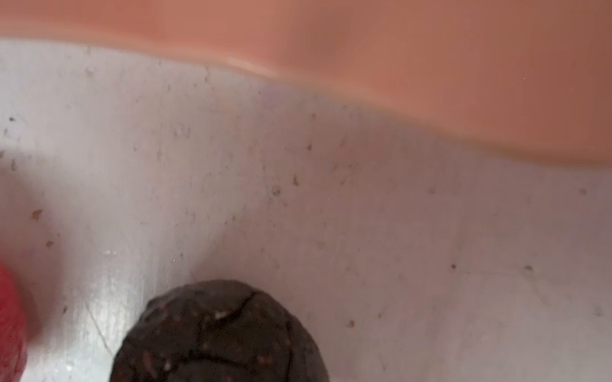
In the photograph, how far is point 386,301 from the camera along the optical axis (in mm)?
128

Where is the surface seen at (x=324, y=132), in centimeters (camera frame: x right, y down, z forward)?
(0.4, -1.5, 11.7)

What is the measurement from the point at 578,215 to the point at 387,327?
6.1 cm

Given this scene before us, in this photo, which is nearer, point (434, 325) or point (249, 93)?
point (249, 93)

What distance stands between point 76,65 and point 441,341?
138 mm

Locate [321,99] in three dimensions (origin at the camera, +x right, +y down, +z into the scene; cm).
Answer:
(0.3, -2.4, 11.5)

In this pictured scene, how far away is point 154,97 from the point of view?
0.106 metres

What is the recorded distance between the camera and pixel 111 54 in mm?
102

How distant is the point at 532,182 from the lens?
0.425 feet

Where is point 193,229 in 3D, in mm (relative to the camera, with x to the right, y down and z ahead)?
(-35, 11, 114)

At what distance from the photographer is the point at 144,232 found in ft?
0.365

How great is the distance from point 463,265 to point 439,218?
16 millimetres

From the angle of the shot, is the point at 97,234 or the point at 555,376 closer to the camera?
the point at 97,234

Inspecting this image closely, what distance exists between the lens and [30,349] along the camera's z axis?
0.359 feet

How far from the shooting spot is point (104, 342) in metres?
0.114

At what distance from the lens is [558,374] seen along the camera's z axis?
0.139m

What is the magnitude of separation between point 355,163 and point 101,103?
3.02 inches

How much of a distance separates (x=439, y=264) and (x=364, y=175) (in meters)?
0.035

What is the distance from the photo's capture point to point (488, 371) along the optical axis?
136mm

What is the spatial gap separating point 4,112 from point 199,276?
0.076 meters
